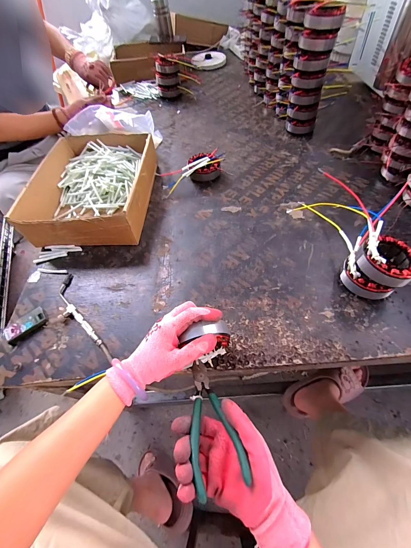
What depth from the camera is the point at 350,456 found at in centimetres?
44.3

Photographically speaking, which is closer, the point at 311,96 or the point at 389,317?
the point at 389,317

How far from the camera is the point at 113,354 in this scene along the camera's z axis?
0.418 m

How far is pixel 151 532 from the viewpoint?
0.706 m

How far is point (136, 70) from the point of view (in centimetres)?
100.3

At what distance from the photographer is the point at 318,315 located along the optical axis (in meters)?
0.423

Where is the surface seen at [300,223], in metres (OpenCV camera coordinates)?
(0.212, -0.114, 0.543)

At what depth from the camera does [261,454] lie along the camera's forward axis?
280 mm

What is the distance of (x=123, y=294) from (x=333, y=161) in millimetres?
639

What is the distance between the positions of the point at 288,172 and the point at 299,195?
0.326 feet

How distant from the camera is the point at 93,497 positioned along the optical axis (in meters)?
0.421

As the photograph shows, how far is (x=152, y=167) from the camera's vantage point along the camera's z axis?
2.080 ft

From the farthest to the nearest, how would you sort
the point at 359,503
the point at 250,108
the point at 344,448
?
the point at 250,108 > the point at 344,448 > the point at 359,503

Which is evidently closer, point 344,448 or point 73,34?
point 344,448

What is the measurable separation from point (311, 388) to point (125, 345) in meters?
0.511

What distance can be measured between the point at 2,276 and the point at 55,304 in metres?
0.845

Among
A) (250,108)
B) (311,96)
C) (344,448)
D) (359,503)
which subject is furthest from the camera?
(250,108)

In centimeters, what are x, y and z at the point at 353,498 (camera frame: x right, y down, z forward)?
(23.0, 34.6, 38.7)

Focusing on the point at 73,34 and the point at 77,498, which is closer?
the point at 77,498

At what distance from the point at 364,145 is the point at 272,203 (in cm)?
32.6

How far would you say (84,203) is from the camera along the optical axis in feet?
1.972

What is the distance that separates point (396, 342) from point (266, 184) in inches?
17.28

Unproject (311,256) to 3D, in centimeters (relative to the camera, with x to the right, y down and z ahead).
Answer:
(21.5, -3.6, 49.3)
